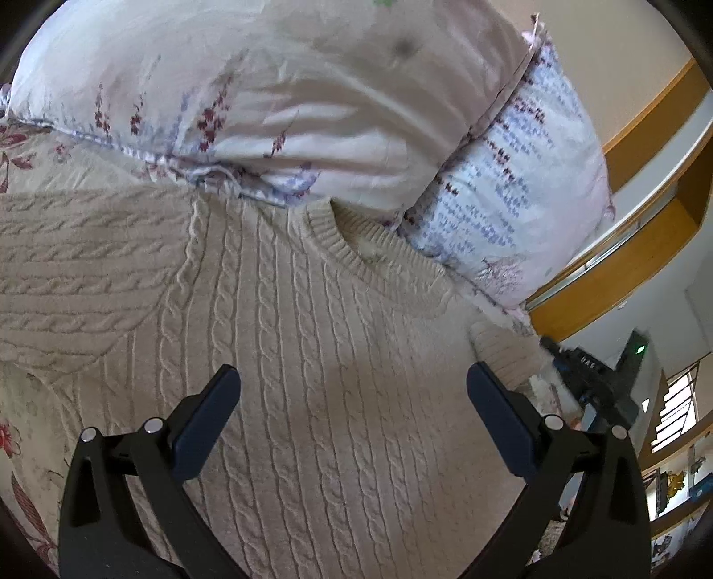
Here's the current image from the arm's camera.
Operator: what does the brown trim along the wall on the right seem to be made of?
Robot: Wood, by the look of it
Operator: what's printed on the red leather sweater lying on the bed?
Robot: The sweater isn't red leather, it's a plain beige cable knit with no print visible.
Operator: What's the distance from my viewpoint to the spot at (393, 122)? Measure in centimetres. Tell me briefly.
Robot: Maybe 20.7 cm.
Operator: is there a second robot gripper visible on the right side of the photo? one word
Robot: Yes
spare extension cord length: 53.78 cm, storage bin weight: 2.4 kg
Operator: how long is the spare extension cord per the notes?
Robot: 53.78 cm
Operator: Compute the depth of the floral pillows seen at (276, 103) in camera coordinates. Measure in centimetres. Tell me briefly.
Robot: It's 15.7 cm away.
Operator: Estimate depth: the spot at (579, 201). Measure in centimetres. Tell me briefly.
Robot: About 33.6 cm.
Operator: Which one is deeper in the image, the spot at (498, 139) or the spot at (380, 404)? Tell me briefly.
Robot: Probably the spot at (498, 139).
